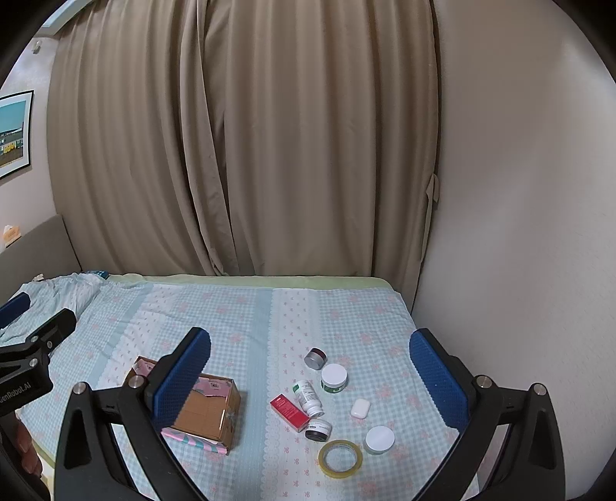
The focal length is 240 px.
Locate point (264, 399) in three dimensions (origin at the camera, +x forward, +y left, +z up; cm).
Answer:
(53.5, 11.9, -36.6)

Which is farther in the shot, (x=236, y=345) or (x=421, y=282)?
(x=421, y=282)

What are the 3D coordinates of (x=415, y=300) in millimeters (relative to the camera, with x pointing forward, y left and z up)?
(1047, -509, -195)

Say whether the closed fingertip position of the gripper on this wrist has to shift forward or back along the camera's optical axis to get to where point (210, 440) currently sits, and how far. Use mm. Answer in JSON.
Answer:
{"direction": "forward", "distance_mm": 216}

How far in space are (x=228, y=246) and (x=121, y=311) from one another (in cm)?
59.0

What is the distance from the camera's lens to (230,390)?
454 mm

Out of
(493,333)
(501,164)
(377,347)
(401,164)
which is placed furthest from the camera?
(401,164)

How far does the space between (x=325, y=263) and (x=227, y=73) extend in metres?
0.886

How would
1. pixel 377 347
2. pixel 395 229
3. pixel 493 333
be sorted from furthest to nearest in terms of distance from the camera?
pixel 395 229
pixel 377 347
pixel 493 333

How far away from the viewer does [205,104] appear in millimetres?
695

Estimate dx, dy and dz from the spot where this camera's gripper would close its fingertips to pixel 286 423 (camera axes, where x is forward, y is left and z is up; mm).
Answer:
(349, 59, -365)

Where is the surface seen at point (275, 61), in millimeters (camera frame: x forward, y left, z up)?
(611, 122, 701)

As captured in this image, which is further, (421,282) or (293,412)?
(421,282)

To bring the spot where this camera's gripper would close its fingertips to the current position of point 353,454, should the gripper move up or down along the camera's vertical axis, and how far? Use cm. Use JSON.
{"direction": "down", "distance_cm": 40.6}

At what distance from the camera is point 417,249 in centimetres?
93.3

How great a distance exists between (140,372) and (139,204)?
2.442ft

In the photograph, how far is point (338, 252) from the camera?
0.993 meters

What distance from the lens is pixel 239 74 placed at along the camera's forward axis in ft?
2.158

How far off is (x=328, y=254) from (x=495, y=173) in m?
0.708

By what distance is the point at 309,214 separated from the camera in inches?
35.88

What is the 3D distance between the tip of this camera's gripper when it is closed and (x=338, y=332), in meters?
0.656

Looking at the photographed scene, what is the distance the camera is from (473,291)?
0.622 metres

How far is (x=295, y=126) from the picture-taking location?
755mm

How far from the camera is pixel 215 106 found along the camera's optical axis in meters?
0.735

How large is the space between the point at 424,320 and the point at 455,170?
0.652 meters

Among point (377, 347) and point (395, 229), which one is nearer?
point (377, 347)

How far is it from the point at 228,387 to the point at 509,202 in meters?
0.850
